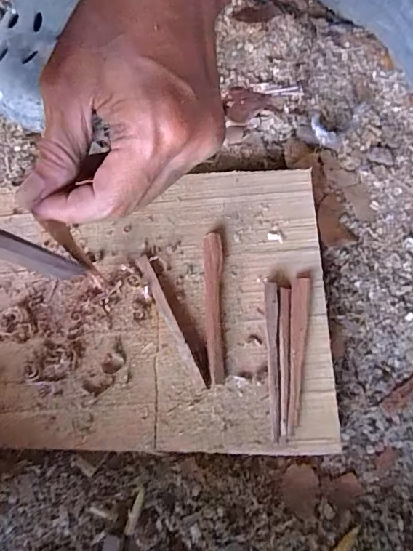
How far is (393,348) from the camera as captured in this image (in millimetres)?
319

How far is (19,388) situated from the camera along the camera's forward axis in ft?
0.964

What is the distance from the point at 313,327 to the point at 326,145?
0.163 metres

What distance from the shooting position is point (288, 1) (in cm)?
39.8

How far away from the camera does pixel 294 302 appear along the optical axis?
30.0 centimetres

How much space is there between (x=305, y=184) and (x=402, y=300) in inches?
4.61

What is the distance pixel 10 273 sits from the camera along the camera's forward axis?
0.317 m

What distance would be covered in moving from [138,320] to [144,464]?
10.6 centimetres

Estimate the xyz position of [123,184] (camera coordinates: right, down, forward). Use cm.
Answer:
(-3.6, -3.9, 18.5)

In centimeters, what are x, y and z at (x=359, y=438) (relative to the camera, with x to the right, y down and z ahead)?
(10.9, 11.7, 30.3)

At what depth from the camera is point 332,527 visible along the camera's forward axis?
0.965ft

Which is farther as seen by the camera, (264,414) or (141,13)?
(264,414)

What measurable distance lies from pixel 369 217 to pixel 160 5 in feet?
0.772

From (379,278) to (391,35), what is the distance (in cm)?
21.5

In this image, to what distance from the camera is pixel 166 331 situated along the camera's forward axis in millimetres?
301

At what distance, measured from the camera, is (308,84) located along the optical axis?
378mm

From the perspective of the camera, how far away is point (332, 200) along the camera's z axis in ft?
1.150

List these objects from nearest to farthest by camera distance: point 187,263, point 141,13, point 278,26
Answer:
1. point 141,13
2. point 187,263
3. point 278,26

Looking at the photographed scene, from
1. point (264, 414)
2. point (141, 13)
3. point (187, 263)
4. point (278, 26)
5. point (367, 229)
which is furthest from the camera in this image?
point (278, 26)

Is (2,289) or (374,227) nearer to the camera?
(2,289)

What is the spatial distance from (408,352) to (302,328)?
0.298 feet

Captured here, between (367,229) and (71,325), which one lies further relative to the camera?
(367,229)

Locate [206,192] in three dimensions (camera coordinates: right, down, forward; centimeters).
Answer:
(0.0, -6.4, 32.8)
